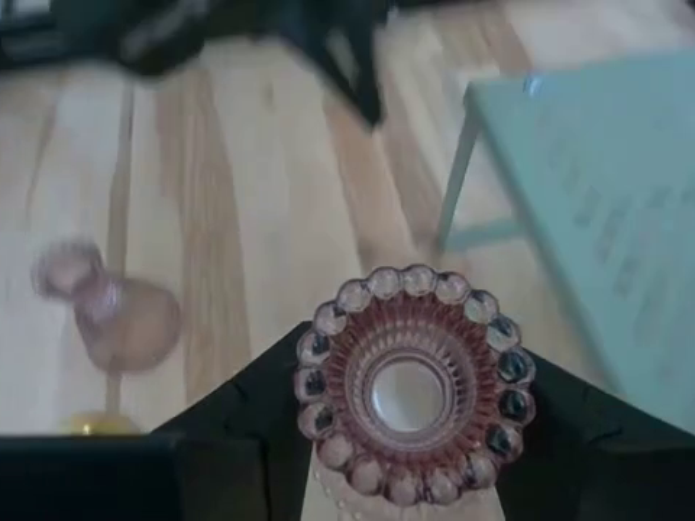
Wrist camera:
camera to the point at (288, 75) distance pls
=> 0.467 m
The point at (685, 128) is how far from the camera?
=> 0.210 m
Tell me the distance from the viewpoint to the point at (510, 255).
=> 0.355 m
